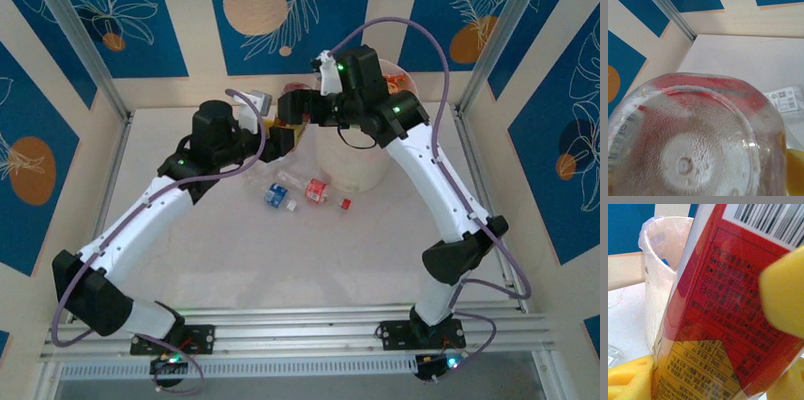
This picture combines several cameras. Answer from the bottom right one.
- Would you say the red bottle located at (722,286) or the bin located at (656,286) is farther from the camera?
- The farther one is the bin.
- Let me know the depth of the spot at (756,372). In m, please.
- 0.060 m.
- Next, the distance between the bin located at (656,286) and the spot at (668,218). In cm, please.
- roughly 16.1 cm
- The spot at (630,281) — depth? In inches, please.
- 22.4 in, roughly.
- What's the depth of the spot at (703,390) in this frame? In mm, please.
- The spot at (703,390) sits about 67 mm away.
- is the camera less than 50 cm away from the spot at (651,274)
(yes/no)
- Yes
